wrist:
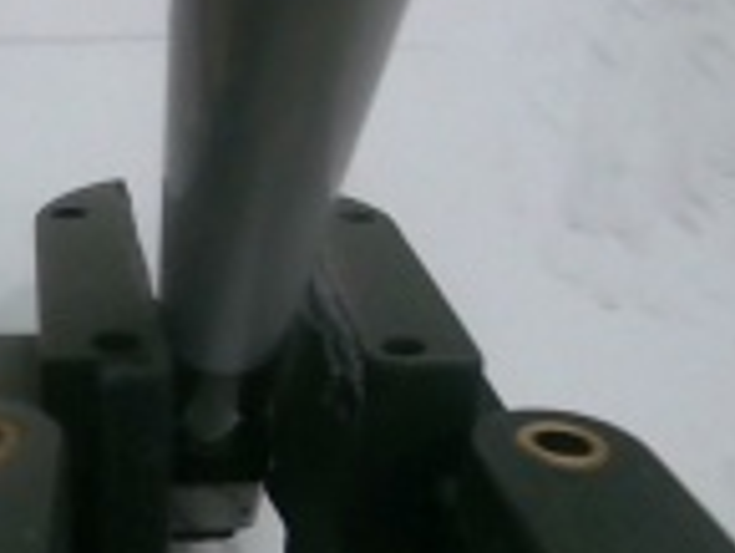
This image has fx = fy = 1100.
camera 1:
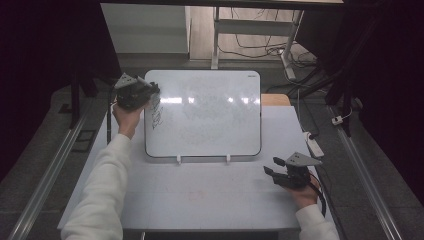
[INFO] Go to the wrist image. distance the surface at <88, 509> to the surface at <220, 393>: 16 millimetres
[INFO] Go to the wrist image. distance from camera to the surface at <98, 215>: 115 millimetres
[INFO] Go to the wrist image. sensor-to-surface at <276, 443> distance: 101 millimetres
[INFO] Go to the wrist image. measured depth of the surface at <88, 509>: 86 millimetres
